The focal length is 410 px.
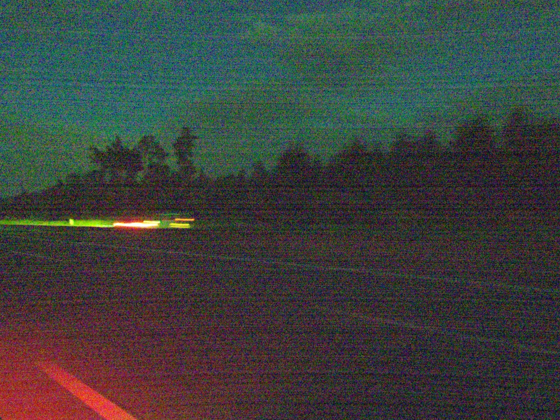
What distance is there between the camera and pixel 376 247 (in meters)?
11.2

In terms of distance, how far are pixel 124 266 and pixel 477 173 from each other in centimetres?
4835

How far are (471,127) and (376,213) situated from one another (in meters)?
20.9

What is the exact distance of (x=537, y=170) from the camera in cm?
4415

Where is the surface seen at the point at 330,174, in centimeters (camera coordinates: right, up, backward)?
(899, 602, -7180)

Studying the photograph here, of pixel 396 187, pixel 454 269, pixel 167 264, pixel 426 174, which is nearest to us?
pixel 454 269

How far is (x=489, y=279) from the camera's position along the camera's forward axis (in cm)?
830

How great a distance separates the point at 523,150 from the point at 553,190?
718 centimetres

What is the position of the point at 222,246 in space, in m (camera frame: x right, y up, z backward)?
(-2.19, -1.38, -15.94)

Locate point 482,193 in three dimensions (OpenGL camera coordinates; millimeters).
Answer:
(24843, 1949, -48390)

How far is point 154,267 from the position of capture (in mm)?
11825

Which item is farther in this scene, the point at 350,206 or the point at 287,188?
the point at 287,188

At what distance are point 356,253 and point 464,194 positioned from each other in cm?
4364

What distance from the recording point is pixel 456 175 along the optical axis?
161 ft

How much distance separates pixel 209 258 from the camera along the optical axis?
44.7 ft

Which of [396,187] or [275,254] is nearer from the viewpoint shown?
[275,254]

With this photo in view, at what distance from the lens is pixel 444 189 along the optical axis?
49.3 m

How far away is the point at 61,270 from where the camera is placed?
11647 mm

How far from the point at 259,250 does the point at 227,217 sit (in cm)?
5829

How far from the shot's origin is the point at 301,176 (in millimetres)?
76162

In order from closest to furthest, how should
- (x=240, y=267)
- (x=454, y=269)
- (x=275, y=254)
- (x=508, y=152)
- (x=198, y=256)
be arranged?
1. (x=454, y=269)
2. (x=240, y=267)
3. (x=275, y=254)
4. (x=198, y=256)
5. (x=508, y=152)

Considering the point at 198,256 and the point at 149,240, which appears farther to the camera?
the point at 149,240

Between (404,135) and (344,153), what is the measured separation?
1048 centimetres
